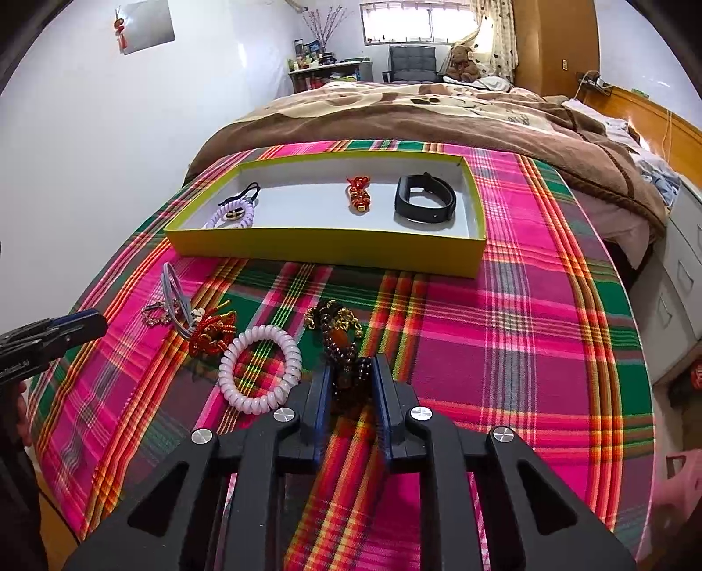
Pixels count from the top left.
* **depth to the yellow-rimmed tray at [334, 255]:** 19 centimeters
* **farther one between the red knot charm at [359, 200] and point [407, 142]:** Point [407, 142]
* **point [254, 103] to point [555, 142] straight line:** 214 centimeters
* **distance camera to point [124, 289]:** 22 centimeters
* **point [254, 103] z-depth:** 171 centimeters
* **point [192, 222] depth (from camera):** 25 centimeters
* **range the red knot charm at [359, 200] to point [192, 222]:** 18 centimeters
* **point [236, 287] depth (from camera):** 20 centimeters
